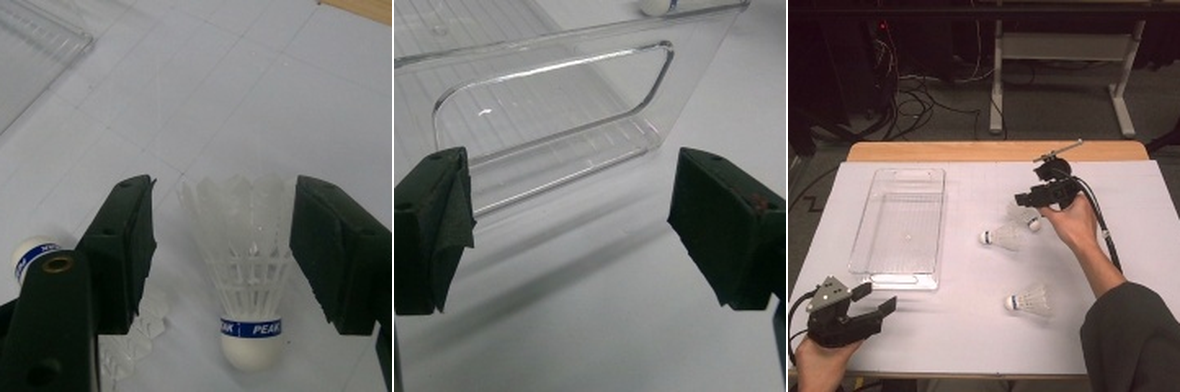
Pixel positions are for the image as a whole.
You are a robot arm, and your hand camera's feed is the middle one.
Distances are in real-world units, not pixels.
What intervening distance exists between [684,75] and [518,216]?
9.1 centimetres

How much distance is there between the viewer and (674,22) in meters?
0.12

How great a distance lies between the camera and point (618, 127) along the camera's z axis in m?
0.20

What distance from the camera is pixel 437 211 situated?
0.253ft

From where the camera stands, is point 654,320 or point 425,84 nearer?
point 425,84

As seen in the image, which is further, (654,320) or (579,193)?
(579,193)

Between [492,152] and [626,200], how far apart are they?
68 millimetres

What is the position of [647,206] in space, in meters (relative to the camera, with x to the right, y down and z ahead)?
(0.027, 0.005, 0.172)

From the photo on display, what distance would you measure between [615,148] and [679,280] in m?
0.07

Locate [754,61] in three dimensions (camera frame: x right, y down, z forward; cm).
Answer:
(12.1, -10.0, 27.6)

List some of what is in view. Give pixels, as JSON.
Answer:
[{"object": "clear tray", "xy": [553, 105]}]

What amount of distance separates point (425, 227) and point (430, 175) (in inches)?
0.63

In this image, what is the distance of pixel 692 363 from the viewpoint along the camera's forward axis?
0.444 feet

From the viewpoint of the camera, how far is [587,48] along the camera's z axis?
0.10 meters

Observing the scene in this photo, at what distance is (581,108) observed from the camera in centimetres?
19.8

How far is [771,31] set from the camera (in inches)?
12.27

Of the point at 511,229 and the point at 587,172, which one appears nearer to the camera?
the point at 511,229

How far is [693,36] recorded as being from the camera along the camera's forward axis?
5.11 inches
